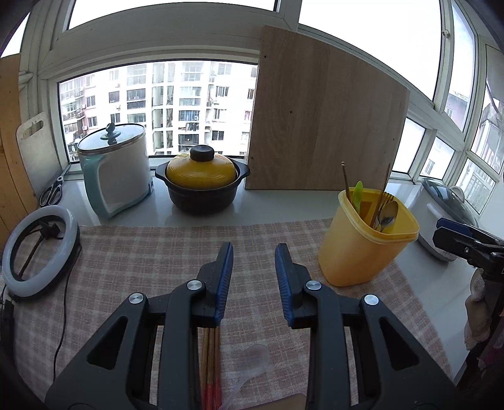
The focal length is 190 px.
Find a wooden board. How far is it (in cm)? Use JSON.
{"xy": [324, 107], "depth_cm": 42.3}
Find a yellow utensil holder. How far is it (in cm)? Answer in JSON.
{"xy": [354, 252], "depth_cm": 23.4}
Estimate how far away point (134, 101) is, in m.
0.408
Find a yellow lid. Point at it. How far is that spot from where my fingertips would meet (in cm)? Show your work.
Where the fingertips would meet: at (252, 249), depth ~ 13.1 cm
Yellow lid: at (202, 168), depth ~ 35.4 cm
Forward = object depth - fingertip depth = 35.4 - 13.1 = 22.3 cm
Right of the fingertips ~ -9.5 cm
Down from the fingertips ~ -9.2 cm
Total distance = sqrt(forward**2 + right**2 + down**2) = sqrt(22.3**2 + (-9.5)**2 + (-9.2)**2) = 25.9 cm
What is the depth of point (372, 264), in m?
0.241
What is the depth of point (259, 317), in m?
0.236
